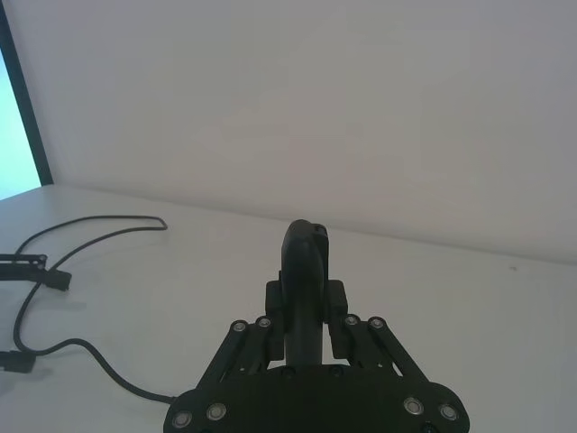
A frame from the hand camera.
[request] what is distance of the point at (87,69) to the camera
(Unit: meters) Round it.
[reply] The depth is 0.60 meters.
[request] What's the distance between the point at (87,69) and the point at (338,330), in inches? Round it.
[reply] The distance is about 25 inches.
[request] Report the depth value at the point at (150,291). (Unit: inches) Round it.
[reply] Somewhere near 15 inches.
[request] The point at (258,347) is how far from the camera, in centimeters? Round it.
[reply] Depth: 14 centimeters.
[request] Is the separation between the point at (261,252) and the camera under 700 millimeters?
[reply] Yes.
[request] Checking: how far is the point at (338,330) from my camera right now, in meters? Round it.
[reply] 0.15 meters or so.
